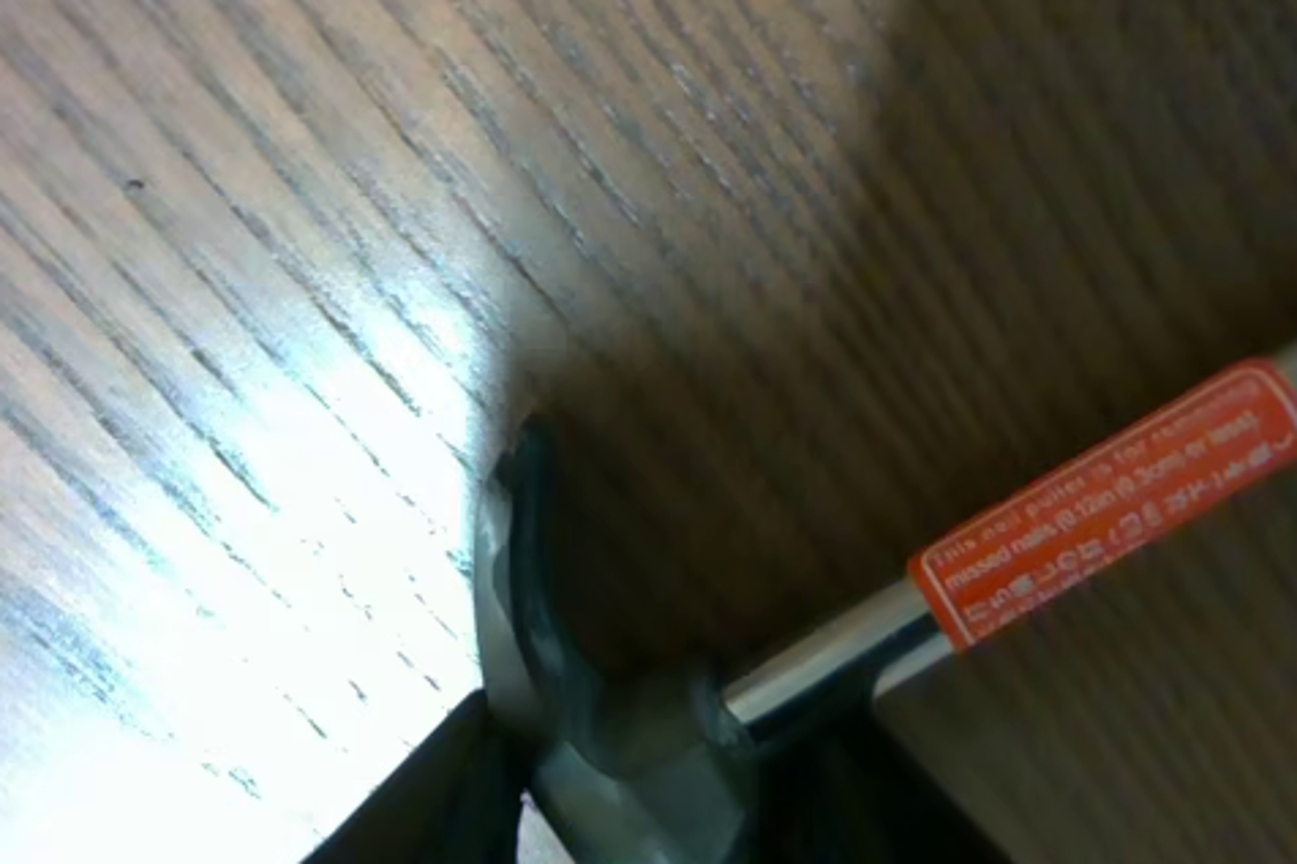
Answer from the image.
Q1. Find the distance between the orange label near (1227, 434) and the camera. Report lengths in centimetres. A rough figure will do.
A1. 8 cm

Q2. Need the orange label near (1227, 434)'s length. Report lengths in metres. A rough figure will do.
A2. 0.04 m

